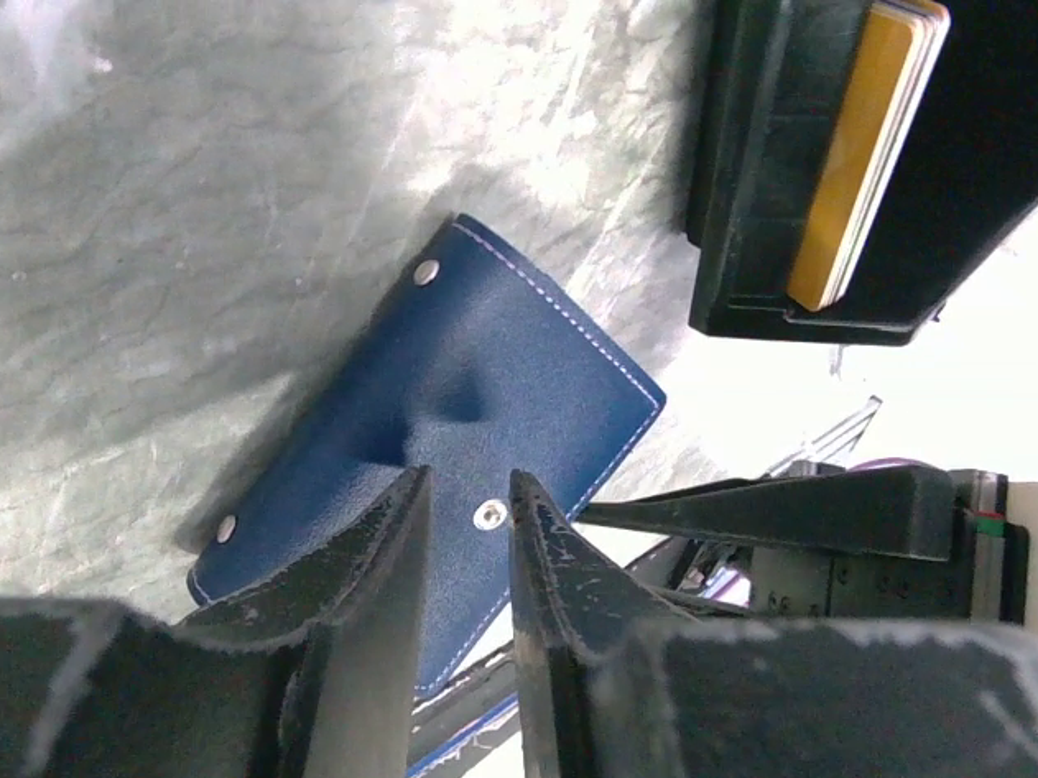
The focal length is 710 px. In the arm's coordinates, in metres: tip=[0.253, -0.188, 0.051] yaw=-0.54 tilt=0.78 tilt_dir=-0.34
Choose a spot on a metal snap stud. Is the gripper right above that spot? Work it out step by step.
Metal snap stud: at (492, 514)
Where the gripper would land: (400, 425)
Error right in the image ≈ 0.011 m
Error up in the image ≈ -0.024 m
Image right, in the arm's axes = (cos(yaw), sin(yaw)) = (cos(-0.54), sin(-0.54)) = (0.858, -0.514)
Image up, in the arm's axes = (-sin(yaw), cos(yaw)) = (0.514, 0.858)
Move = error right × image right + error up × image up = 0.011 × (0.858, -0.514) + (-0.024) × (0.514, 0.858) = (-0.003, -0.026) m
Target = tip + move = (0.253, -0.188) + (-0.003, -0.026) = (0.250, -0.214) m
Distance to move = √((-0.003)² + (-0.026)²) = 0.026 m
Lined up (within 0.02 m)? 0.026 ≥ 0.02, so no
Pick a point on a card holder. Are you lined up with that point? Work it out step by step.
Card holder: at (482, 387)
Where the gripper would land: (400, 425)
Error right in the image ≈ 0.019 m
Error up in the image ≈ 0.005 m
Image right, in the arm's axes = (cos(yaw), sin(yaw)) = (cos(-0.54), sin(-0.54)) = (0.858, -0.514)
Image up, in the arm's axes = (-sin(yaw), cos(yaw)) = (0.514, 0.858)
Move = error right × image right + error up × image up = 0.019 × (0.858, -0.514) + 0.005 × (0.514, 0.858) = (0.019, -0.005) m
Target = tip + move = (0.253, -0.188) + (0.019, -0.005) = (0.272, -0.193) m
Distance to move = √(0.019² + (-0.005)²) = 0.01965 m
Lined up (within 0.02 m)? 0.01965 < 0.02, so yes
